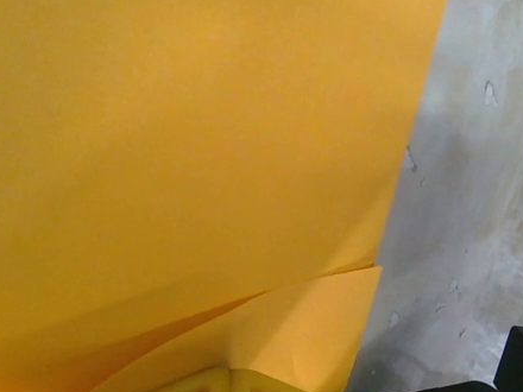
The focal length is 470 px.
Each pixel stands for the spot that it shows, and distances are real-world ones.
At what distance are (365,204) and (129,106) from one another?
0.07m

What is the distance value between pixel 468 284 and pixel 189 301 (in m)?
0.16

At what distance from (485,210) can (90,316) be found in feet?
0.56

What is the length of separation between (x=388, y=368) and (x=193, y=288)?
10.7 cm

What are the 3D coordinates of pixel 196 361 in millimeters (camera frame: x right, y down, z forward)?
(-12, 31, 84)

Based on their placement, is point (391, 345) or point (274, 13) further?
point (391, 345)

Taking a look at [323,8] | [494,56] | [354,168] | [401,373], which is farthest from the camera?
[401,373]

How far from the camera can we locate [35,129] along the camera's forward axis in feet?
0.17

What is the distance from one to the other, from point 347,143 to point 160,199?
0.05 metres

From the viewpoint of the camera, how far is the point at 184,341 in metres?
0.08

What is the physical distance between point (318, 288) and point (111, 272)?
2.25 inches

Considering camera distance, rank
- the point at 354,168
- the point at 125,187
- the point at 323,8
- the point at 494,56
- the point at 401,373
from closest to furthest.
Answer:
the point at 125,187 → the point at 323,8 → the point at 354,168 → the point at 494,56 → the point at 401,373

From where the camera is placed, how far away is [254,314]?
94 millimetres

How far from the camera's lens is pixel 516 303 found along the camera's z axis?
11.29 inches

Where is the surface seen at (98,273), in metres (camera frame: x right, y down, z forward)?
(-0.023, 0.011, 0.064)

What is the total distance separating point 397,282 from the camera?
5.73 inches

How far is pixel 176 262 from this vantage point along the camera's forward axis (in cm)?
7.5

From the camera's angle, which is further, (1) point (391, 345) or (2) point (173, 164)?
(1) point (391, 345)

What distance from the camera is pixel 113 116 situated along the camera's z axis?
0.198ft

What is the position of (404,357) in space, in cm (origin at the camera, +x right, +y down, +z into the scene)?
(5.1, 5.8, 16.9)

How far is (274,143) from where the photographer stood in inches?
3.36

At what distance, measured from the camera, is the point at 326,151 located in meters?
0.10

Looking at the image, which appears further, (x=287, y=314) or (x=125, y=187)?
(x=287, y=314)
